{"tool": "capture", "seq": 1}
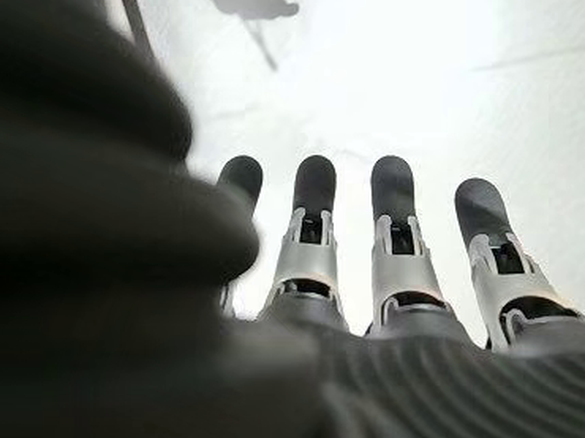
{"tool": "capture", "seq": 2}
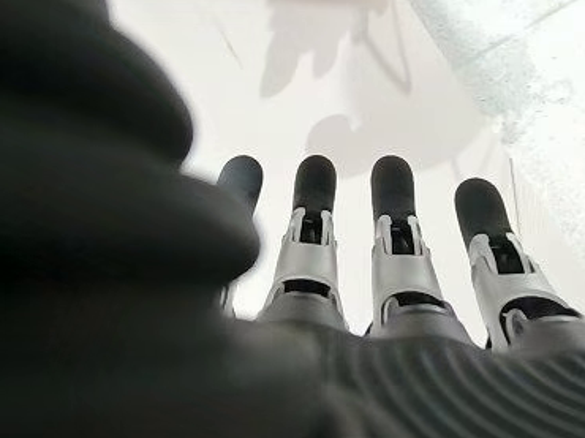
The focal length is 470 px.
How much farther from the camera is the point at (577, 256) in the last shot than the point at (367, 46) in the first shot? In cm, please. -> 7.9
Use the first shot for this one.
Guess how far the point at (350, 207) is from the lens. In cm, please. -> 58.5
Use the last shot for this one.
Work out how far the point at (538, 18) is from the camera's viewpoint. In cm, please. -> 47.8
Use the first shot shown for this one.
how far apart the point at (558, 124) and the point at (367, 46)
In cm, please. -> 24.9
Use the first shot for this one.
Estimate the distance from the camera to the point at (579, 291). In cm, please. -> 63.0
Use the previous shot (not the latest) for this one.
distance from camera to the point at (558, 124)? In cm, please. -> 54.3
